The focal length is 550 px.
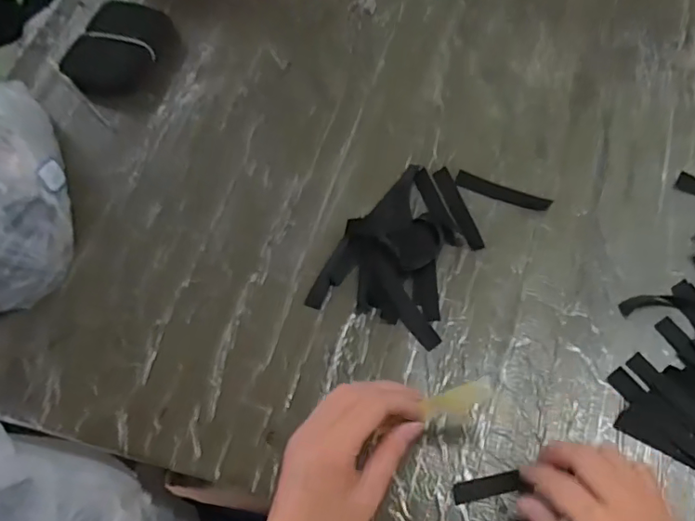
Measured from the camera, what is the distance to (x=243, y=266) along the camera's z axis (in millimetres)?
513

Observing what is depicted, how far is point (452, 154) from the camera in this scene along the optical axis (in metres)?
0.53

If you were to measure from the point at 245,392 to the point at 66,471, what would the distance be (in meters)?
0.16

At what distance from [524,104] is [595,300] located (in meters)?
0.22

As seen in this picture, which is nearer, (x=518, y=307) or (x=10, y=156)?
(x=518, y=307)

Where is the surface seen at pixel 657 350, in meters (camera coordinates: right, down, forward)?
(0.247, 0.071, 0.396)

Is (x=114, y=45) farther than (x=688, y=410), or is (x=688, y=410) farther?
(x=114, y=45)

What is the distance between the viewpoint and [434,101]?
0.56 m

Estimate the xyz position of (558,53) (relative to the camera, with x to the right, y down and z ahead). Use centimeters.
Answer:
(22.2, -21.3, 56.5)

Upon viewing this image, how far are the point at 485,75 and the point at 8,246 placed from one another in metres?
0.46

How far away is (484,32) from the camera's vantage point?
59.8 cm

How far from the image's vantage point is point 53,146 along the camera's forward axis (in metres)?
0.58

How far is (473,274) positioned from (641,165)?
0.19 metres

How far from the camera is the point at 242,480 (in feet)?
1.38

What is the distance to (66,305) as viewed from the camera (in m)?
0.52

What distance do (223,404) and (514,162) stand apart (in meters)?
0.33

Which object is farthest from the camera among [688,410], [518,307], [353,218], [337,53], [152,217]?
[337,53]

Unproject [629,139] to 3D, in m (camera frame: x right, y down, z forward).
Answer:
(0.267, -0.113, 0.494)

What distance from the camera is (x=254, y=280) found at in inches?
19.81

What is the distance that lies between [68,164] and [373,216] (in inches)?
11.46

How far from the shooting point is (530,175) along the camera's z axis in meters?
0.50

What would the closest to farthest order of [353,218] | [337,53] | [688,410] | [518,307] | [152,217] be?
[688,410] < [518,307] < [353,218] < [152,217] < [337,53]
